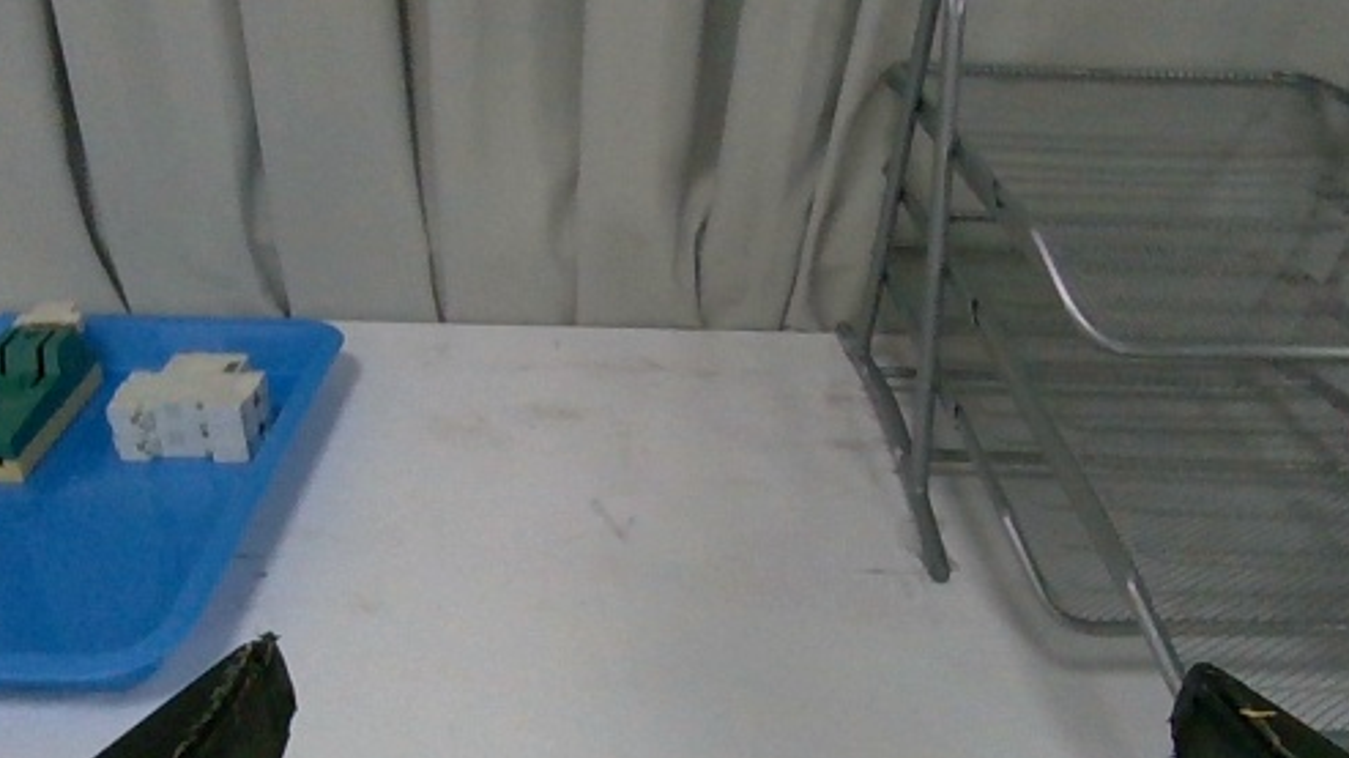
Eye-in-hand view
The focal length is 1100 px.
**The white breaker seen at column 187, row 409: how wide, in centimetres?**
8.6 centimetres

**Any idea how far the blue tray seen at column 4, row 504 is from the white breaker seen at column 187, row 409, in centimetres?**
10.4 centimetres

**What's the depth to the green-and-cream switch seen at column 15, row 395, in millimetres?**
615 millimetres

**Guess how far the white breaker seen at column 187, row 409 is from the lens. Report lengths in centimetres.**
59.6 centimetres

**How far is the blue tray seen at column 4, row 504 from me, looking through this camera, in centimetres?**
57.1 centimetres

